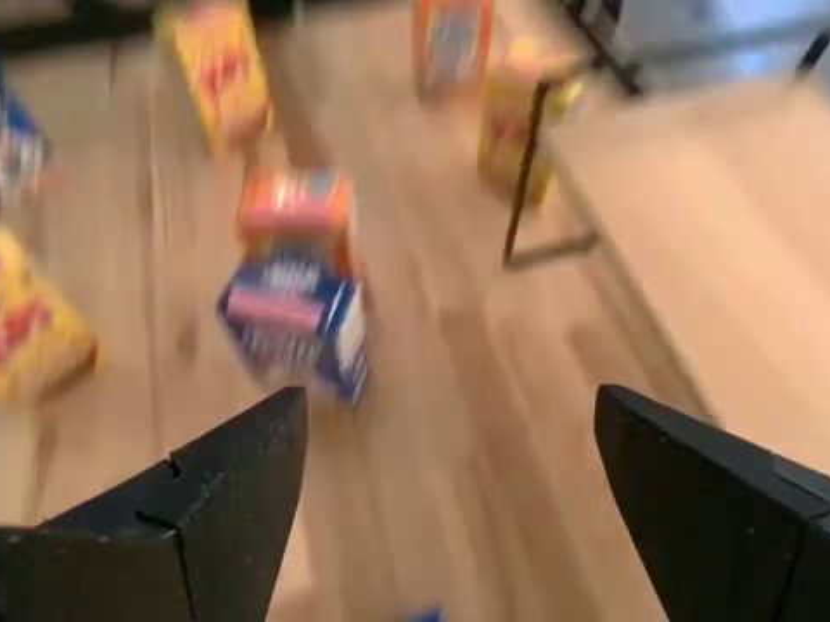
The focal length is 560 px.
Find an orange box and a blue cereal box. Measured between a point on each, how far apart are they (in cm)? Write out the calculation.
Orange box: pixel (296, 215), depth ≈ 35.4 cm
Blue cereal box: pixel (287, 304), depth ≈ 31.2 cm
Offset across the image ≈ 5.7 cm
Depth offset = 35.4 - 31.2 = 4.2 cm
Distance = √(offset across the image² + depth offset²) = √(5.7² + 4.2²) = 7.1 cm
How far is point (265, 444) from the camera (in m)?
0.083
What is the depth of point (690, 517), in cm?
7.5
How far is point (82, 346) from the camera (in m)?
0.418
